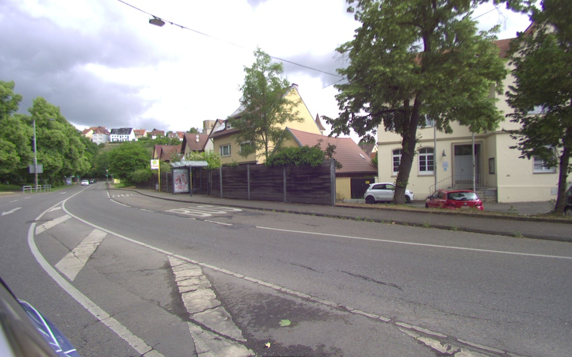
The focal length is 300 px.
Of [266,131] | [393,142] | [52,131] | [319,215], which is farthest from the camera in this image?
[52,131]

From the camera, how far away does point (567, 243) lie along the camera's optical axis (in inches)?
249

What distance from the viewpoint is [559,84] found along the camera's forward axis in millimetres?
7897

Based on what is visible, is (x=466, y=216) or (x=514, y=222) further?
(x=466, y=216)

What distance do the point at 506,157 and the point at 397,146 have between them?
23.6 feet

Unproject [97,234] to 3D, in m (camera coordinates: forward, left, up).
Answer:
(8.53, 5.28, -1.61)

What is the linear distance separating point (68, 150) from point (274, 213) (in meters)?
57.0

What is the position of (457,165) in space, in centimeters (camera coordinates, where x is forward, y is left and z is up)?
(2344, -1384, 93)

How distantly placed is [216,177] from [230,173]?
2425 millimetres

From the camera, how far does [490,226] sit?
7.71 metres

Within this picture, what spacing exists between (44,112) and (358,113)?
56.1 metres

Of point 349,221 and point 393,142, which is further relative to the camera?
point 393,142

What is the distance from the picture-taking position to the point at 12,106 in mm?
34918

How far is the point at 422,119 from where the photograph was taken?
14.4 m

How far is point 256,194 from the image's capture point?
17073mm

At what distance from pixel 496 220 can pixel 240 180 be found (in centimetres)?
1306

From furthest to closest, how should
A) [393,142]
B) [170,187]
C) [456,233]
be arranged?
[170,187]
[393,142]
[456,233]

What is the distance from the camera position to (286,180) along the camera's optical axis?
15.3m

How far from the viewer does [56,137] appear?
48251mm

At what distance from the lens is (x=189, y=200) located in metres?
19.7

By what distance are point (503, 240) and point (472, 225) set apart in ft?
4.35

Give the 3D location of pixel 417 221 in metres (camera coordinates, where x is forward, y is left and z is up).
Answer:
(8.89, -4.08, -1.28)

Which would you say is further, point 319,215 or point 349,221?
point 319,215
